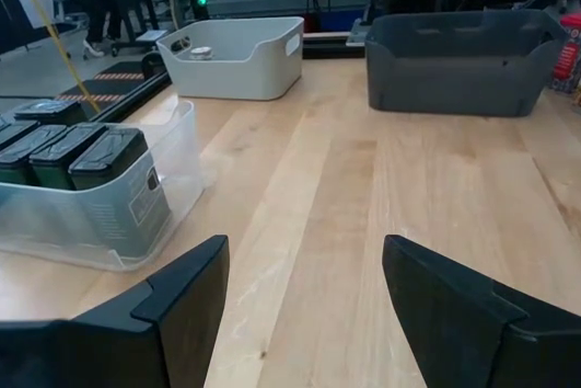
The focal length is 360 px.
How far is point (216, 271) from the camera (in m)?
0.091
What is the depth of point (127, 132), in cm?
26.0
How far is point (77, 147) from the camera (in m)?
0.250
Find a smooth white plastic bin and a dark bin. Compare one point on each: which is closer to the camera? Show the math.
Smooth white plastic bin: pixel (251, 70), depth ≈ 45.9 cm
Dark bin: pixel (494, 77), depth ≈ 36.3 cm
Compare the depths: 36.3 < 45.9
Answer: dark bin
